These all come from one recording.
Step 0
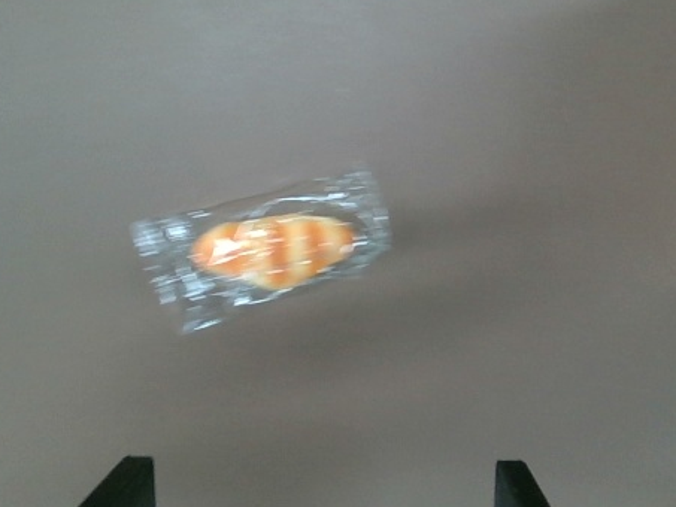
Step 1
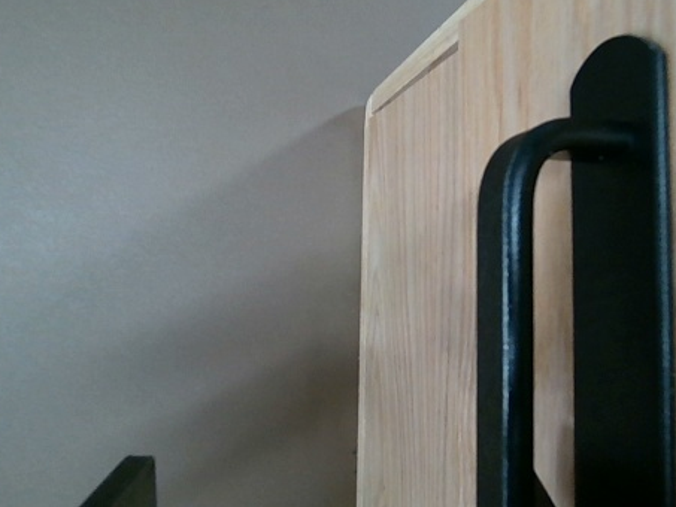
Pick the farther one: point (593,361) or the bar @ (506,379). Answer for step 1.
point (593,361)
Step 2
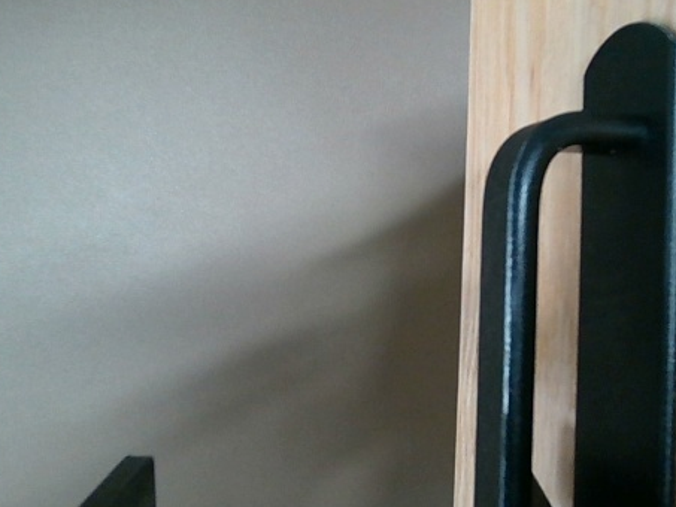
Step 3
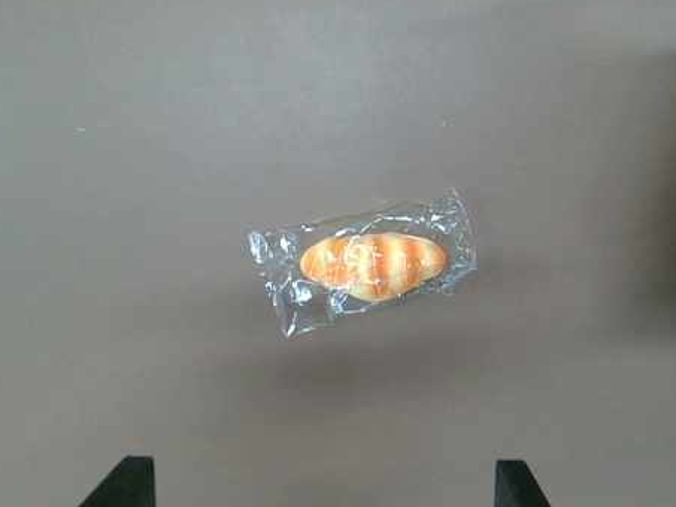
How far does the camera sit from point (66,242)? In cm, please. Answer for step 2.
30.4
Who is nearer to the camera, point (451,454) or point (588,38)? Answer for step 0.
point (588,38)
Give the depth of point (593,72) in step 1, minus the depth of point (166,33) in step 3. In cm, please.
-35.8
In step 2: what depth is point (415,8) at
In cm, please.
34.7
